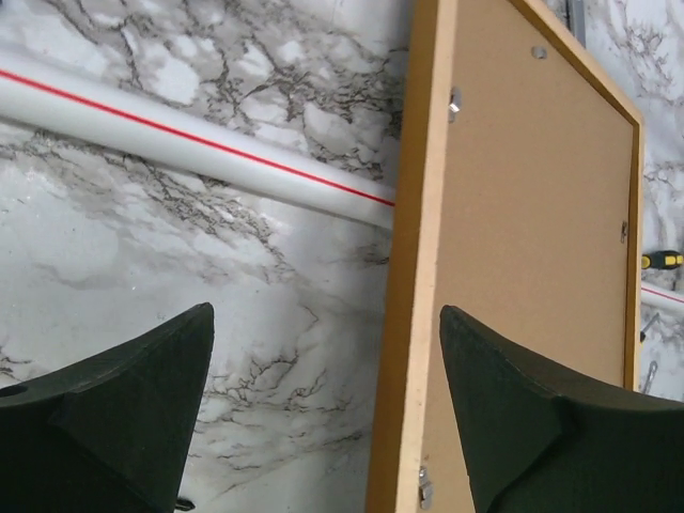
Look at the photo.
Could you work out the distance between the spot at pixel column 88, row 172 and the spot at pixel column 597, row 315 in inches? Return JSON.
=> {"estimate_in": 15.6}
Which is nearer to us in this shot, the spot at pixel column 550, row 213 or the spot at pixel column 610, row 357? Return JSON.
=> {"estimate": "spot at pixel column 550, row 213"}
depth from camera for the spot at pixel column 644, row 401
Measure in inches. Return JSON.
=> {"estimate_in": 2.7}
Is the spot at pixel column 597, row 315 or is the spot at pixel column 183, row 113 the farther one from the camera? Return JSON.
=> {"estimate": "spot at pixel column 597, row 315"}
Can you tell how far the spot at pixel column 88, row 172 is from the camera in inches? Return JSON.
=> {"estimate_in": 7.4}
Need depth of the spot at pixel column 425, row 317 from the camera. Measure in inches. Return JSON.
=> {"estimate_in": 8.0}
